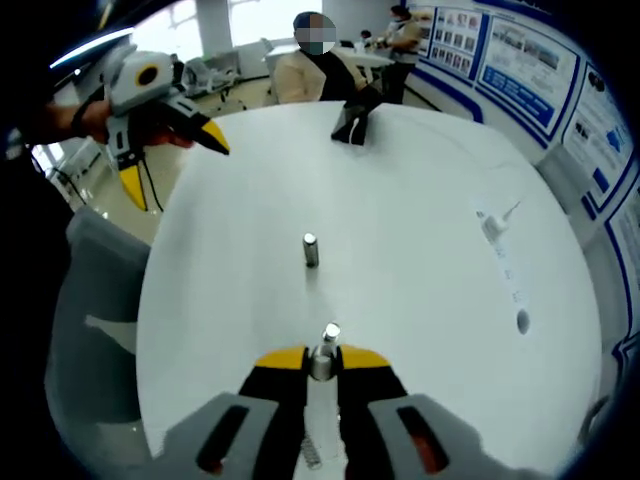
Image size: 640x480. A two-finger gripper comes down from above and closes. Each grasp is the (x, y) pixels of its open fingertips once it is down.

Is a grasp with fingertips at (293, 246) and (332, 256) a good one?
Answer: Yes

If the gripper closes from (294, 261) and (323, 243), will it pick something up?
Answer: Yes

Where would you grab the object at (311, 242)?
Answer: [[296, 255], [327, 252]]

